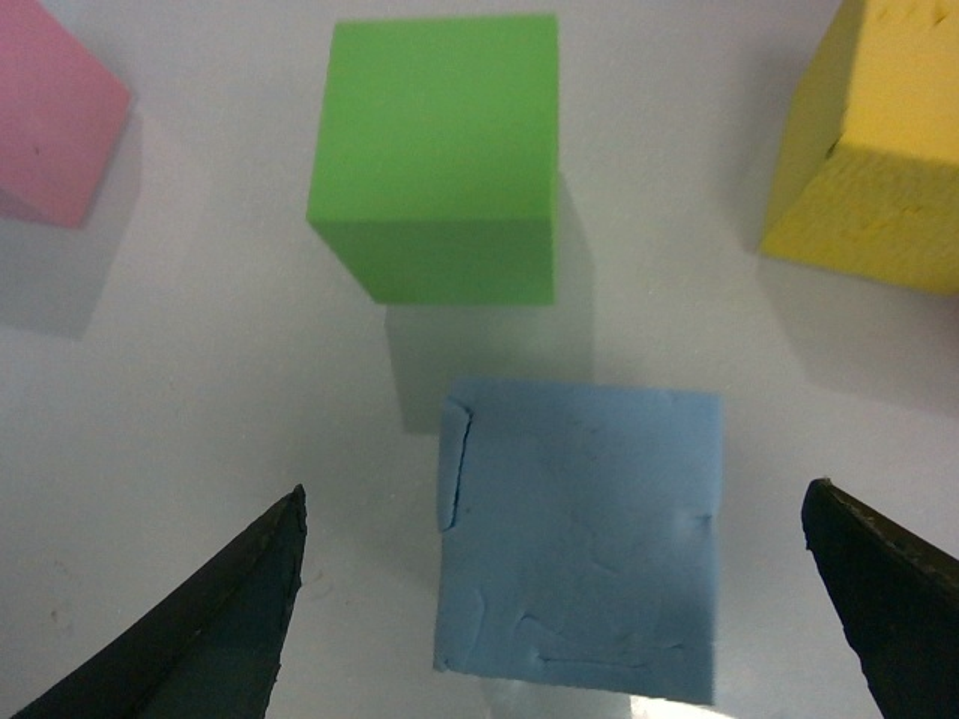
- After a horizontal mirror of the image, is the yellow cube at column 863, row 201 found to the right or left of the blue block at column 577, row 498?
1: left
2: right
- 1
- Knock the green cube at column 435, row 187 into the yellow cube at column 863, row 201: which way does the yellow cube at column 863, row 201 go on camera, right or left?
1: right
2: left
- 1
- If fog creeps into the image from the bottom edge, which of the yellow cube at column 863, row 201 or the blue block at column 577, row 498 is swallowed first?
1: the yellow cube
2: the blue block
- 2
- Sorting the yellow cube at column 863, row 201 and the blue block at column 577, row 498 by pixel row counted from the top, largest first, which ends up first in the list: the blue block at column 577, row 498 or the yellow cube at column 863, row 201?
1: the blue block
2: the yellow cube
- 1
